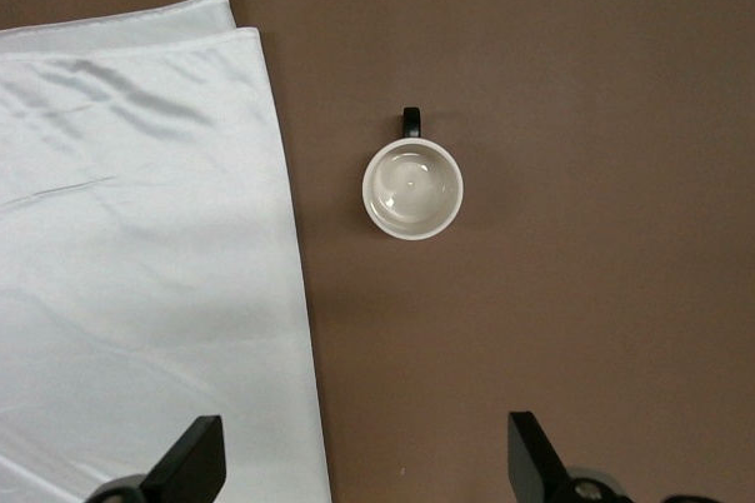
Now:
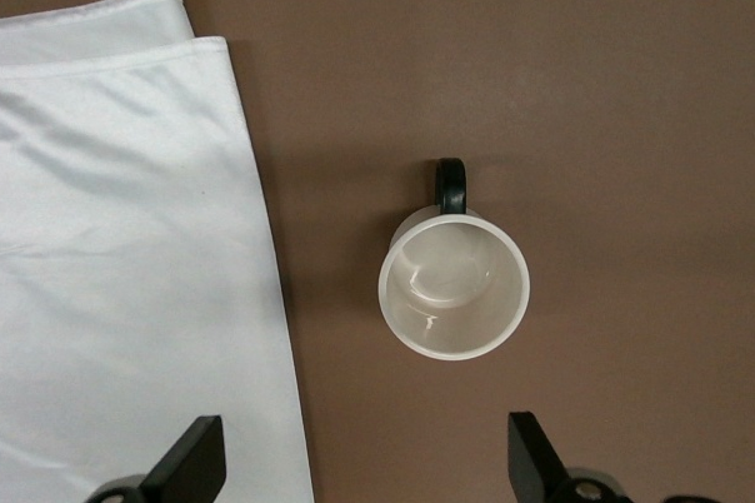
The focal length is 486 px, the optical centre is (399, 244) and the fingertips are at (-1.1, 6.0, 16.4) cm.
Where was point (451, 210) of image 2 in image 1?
[409, 137]
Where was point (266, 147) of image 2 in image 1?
[285, 104]
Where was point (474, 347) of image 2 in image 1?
[425, 230]
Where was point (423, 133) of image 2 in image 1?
[394, 94]
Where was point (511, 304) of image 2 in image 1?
[451, 202]
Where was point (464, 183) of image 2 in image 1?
[419, 122]
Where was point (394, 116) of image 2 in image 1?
[374, 83]
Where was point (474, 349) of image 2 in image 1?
[425, 232]
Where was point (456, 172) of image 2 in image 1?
[413, 113]
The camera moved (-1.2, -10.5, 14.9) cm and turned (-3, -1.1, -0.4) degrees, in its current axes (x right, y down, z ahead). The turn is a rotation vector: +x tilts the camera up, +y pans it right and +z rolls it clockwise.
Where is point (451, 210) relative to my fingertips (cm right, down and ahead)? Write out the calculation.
In image 1: (409, 137)
Lens distortion: small
With the camera's turn undone = (409, 137) rotated by (3, 1.1, 0.4) degrees = (419, 110)
Shift in y = 110 - 210 = -100 px
Pixels from centre = 110 - 244 = -134 px
Depth = (focal length * move down - pixels from centre * move ahead) / shift = (486 * (-10.5) - (-134) * 14.9) / (-100) = (-5103 - (-1996.6)) / (-100) = -3106.4 / (-100) = 31.1 cm
Right of the camera = (x - centre x) * depth / focal length = (451 - 399) * 31.1 / 486 = 3.3 cm
Down from the camera = (y - centre y) * depth / focal length = (210 - 244) * 31.1 / 486 = -2.2 cm
Offset = (right, down, depth) - fingertips = (3.3, -2.2, 31.1) - (-1.1, 6.0, 16.4) = (4.4, -8.2, 14.7) cm
If I closed now, would that point be between the fingertips? no
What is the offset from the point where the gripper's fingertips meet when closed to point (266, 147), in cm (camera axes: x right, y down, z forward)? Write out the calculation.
In image 1: (285, 104)
Lens distortion: small
With the camera's turn undone = (285, 104) rotated by (3, 1.1, 0.4) degrees = (294, 76)
Shift in y = 76 - 147 = -71 px
Pixels from centre = 76 - 244 = -168 px
Depth = (focal length * move down - pixels from centre * move ahead) / shift = (486 * (-10.5) - (-168) * 14.9) / (-71) = (-5103 - (-2503.2)) / (-71) = -2599.8 / (-71) = 36.6 cm
Right of the camera = (x - centre x) * depth / focal length = (266 - 399) * 36.6 / 486 = -10.0 cm
Down from the camera = (y - centre y) * depth / focal length = (147 - 244) * 36.6 / 486 = -7.3 cm
Offset = (right, down, depth) - fingertips = (-10.0, -7.3, 36.6) - (-1.1, 6.0, 16.4) = (-8.9, -13.3, 20.2) cm
If I closed now, would that point be between the fingertips? no
